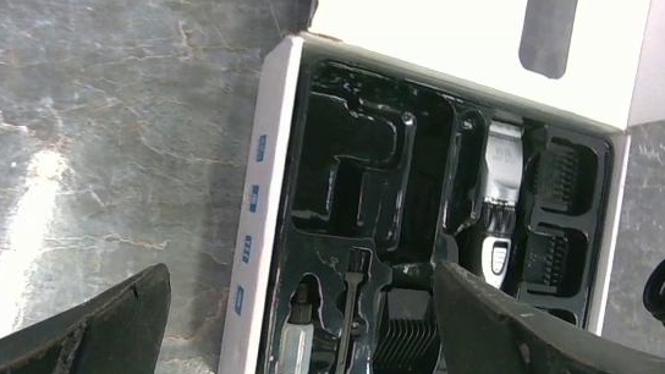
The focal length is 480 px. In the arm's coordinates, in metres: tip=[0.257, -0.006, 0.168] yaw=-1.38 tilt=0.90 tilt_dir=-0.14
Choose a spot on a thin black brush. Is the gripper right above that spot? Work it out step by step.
Thin black brush: at (351, 311)
Where the gripper would land: (207, 236)
Gap right in the picture ≈ 0.075 m
Gap up in the picture ≈ -0.044 m
Picture right, in the arm's axes = (cos(yaw), sin(yaw)) = (cos(-1.38), sin(-1.38)) = (0.190, -0.982)
Picture up, in the arm's axes = (-sin(yaw), cos(yaw)) = (0.982, 0.190)
Move = gap right * picture right + gap up * picture up = 0.075 * (0.190, -0.982) + (-0.044) * (0.982, 0.190) = (-0.029, -0.082) m
New position = tip + move = (0.257, -0.006) + (-0.029, -0.082) = (0.228, -0.088) m
Distance to move = sqrt((-0.029)^2 + (-0.082)^2) = 0.087 m
Lined up (within 0.02 m)? 0.087 >= 0.02, so no
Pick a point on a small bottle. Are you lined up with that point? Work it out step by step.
Small bottle: at (297, 341)
Where the gripper would land: (207, 236)
Gap right in the picture ≈ 0.041 m
Gap up in the picture ≈ -0.058 m
Picture right, in the arm's axes = (cos(yaw), sin(yaw)) = (cos(-1.38), sin(-1.38)) = (0.190, -0.982)
Picture up, in the arm's axes = (-sin(yaw), cos(yaw)) = (0.982, 0.190)
Move = gap right * picture right + gap up * picture up = 0.041 * (0.190, -0.982) + (-0.058) * (0.982, 0.190) = (-0.049, -0.051) m
New position = tip + move = (0.257, -0.006) + (-0.049, -0.051) = (0.208, -0.057) m
Distance to move = sqrt((-0.049)^2 + (-0.051)^2) = 0.071 m
Lined up (within 0.02 m)? 0.071 >= 0.02, so no
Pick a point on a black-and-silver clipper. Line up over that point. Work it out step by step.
Black-and-silver clipper: at (499, 209)
Where the gripper would land: (207, 236)
Gap right in the picture ≈ 0.190 m
Gap up in the picture ≈ 0.013 m
Picture right, in the arm's axes = (cos(yaw), sin(yaw)) = (cos(-1.38), sin(-1.38)) = (0.190, -0.982)
Picture up, in the arm's axes = (-sin(yaw), cos(yaw)) = (0.982, 0.190)
Move = gap right * picture right + gap up * picture up = 0.190 * (0.190, -0.982) + 0.013 * (0.982, 0.190) = (0.049, -0.184) m
New position = tip + move = (0.257, -0.006) + (0.049, -0.184) = (0.306, -0.190) m
Distance to move = sqrt(0.049^2 + (-0.184)^2) = 0.190 m
Lined up already (within 0.02 m)? 0.190 >= 0.02, so no
